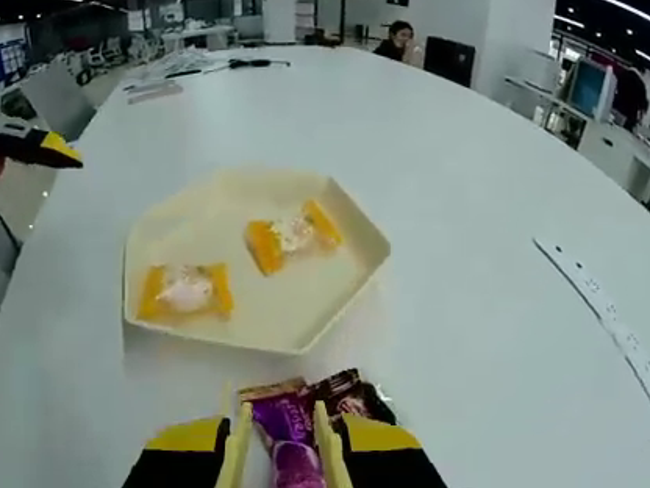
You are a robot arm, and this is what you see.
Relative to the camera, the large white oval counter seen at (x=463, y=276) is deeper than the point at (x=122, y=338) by three inches.
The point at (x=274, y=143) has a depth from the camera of eighteen inches.
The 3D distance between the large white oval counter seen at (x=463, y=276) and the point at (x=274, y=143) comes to thirteen inches.
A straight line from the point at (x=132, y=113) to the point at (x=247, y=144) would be fifteen inches long.
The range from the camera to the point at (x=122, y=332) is eight inches.
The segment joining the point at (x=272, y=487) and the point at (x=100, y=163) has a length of twenty inches.
